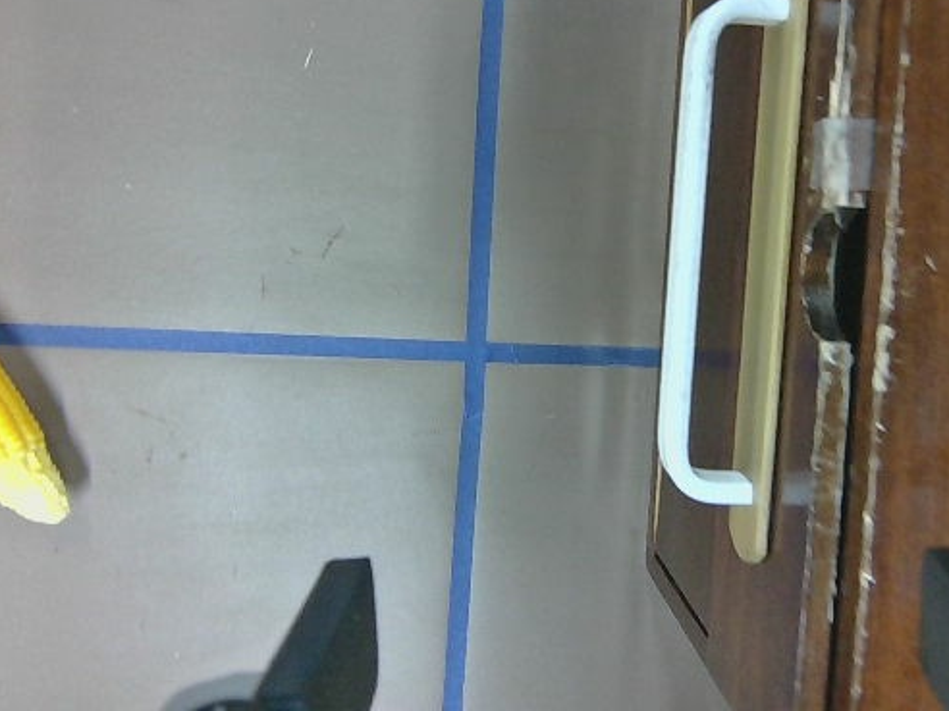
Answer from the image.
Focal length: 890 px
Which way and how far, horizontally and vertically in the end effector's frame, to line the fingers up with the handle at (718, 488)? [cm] 3.5 centimeters to the right; 3.7 centimeters down.
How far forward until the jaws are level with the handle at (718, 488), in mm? 135 millimeters.
